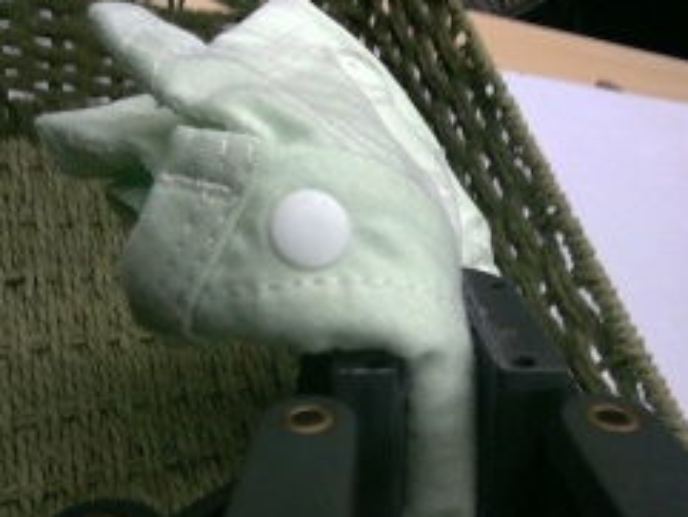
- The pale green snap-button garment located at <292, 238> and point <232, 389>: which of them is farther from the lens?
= point <232, 389>
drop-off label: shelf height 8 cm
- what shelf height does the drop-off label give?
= the label gives a shelf height of 8 cm.
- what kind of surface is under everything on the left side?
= it's a woven, olive-green surface that looks like a basket or mat.
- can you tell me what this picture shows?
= a close-up from a gripper with dark jaws pinching a pale green piece of fabric with a white snap, above a woven olive-green surface.
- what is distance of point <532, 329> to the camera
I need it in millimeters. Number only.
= 87
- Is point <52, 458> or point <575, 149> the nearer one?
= point <52, 458>
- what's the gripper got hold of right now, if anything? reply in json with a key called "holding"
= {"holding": "pale green fabric item with a white snap button"}
